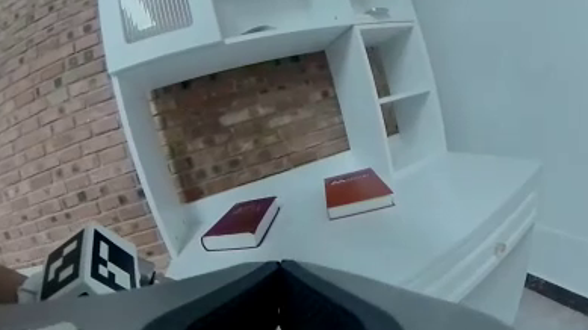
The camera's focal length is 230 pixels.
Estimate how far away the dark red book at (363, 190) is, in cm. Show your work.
Real size: about 16.3 cm
Opposite edges: (327, 199), (386, 185)
Apparent size = sqrt((386 - 327)^2 + (199 - 185)^2) = 61 px
Depth = focal length * real size / apparent size = 230 * 16.3 / 61 = 61.5 cm
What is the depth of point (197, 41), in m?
0.52
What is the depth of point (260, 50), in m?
0.69
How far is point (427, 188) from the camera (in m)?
0.55
